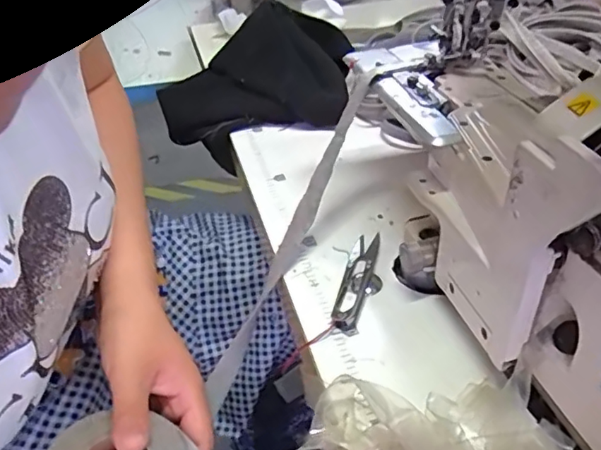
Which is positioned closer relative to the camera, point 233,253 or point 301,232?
point 301,232

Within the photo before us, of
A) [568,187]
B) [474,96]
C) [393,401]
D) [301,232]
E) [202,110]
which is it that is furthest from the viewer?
[202,110]

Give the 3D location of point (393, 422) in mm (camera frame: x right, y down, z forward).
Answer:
(48, 103, 289)

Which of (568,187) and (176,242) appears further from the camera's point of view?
(176,242)

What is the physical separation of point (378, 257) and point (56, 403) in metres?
0.28

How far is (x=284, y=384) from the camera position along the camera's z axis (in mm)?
466

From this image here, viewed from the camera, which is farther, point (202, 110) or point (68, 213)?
point (202, 110)

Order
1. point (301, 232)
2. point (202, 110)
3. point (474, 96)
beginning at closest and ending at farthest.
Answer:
point (474, 96), point (301, 232), point (202, 110)

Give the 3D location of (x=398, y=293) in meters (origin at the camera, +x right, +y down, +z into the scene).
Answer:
(0.073, 0.051, 0.413)

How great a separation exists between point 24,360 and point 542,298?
28.4cm

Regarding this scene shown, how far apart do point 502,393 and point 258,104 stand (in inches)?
15.50

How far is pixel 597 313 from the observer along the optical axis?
0.27 meters

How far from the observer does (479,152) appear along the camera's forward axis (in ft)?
1.10

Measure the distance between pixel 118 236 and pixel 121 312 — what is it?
5.9 cm

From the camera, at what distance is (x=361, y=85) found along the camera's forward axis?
0.43 m

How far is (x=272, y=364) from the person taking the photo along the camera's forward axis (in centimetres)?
56.9

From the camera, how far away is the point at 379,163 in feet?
1.84

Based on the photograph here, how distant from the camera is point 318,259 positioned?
1.453ft

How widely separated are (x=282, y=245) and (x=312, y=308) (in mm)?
62

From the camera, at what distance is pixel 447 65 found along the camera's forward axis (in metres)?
0.44

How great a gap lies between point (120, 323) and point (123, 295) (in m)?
0.02

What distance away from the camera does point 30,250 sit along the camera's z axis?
30.9 centimetres

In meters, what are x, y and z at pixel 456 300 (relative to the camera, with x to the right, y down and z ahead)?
(0.102, 0.050, 0.364)
